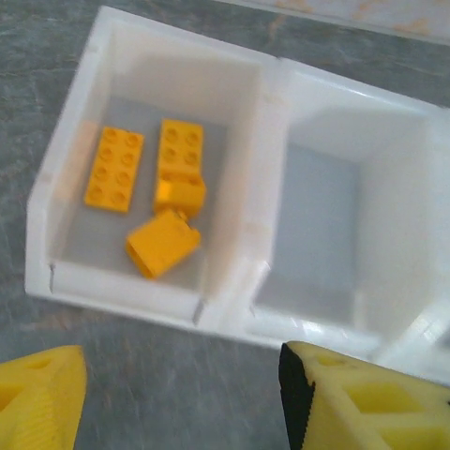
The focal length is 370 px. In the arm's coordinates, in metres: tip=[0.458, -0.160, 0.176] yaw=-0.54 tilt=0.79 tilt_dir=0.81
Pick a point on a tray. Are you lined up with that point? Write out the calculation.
Tray: pixel (161, 298)
Where the gripper would land if lowered vertically: (130, 353)
Error right in the image ≈ 0.015 m
Error up in the image ≈ 0.031 m
Image right, in the arm's axes = (cos(yaw), sin(yaw)) = (cos(-0.54), sin(-0.54)) = (0.858, -0.514)
Image up, in the arm's axes = (-sin(yaw), cos(yaw)) = (0.514, 0.858)
Move = error right × image right + error up × image up = 0.015 × (0.858, -0.514) + 0.031 × (0.514, 0.858) = (0.029, 0.019) m
Target = tip + move = (0.458, -0.160) + (0.029, 0.019) = (0.487, -0.141) m
Length of the move = √(0.029² + 0.019²) = 0.035 m
Lined up (within 0.02 m)? 0.035 ≥ 0.02, so no
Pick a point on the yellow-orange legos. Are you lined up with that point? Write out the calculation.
Yellow-orange legos: pixel (114, 169)
Where the gripper would land if lowered vertically: (130, 353)
Error right in the image ≈ -0.016 m
Error up in the image ≈ 0.128 m
Image right, in the arm's axes = (cos(yaw), sin(yaw)) = (cos(-0.54), sin(-0.54)) = (0.858, -0.514)
Image up, in the arm's axes = (-sin(yaw), cos(yaw)) = (0.514, 0.858)
Move = error right × image right + error up × image up = -0.016 × (0.858, -0.514) + 0.128 × (0.514, 0.858) = (0.052, 0.118) m
Target = tip + move = (0.458, -0.160) + (0.052, 0.118) = (0.510, -0.042) m
Length of the move = √(0.052² + 0.118²) = 0.129 m
Lined up (within 0.02 m)? 0.129 ≥ 0.02, so no
